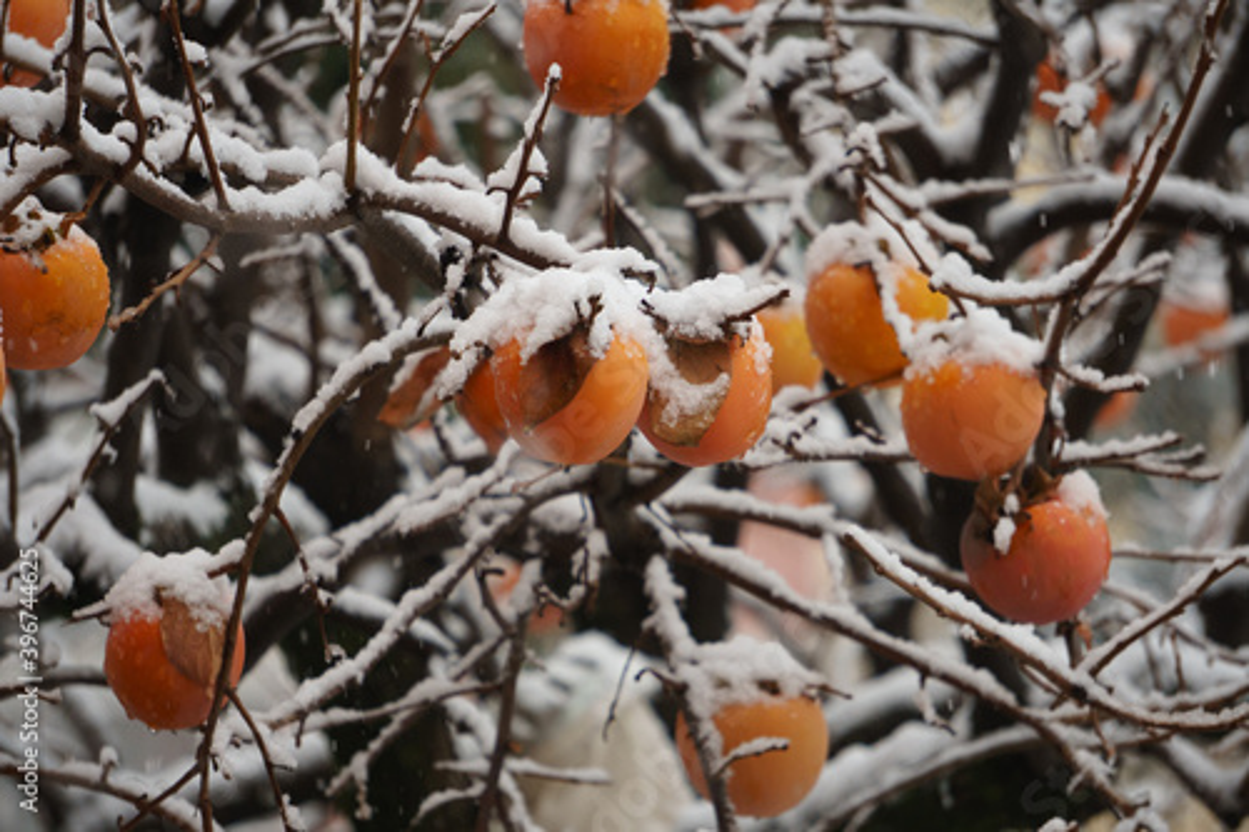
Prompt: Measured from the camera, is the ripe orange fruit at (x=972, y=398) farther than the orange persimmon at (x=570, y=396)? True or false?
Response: true

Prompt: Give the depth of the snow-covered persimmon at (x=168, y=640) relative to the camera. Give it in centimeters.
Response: 88.9 centimeters

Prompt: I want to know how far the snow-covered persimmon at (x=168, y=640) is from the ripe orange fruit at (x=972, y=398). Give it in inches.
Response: 16.0 inches

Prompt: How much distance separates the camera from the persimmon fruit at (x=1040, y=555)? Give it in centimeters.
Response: 92.6 centimeters

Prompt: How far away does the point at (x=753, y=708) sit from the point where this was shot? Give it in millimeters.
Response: 1000 millimeters

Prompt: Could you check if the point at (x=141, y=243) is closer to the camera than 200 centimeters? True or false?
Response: true

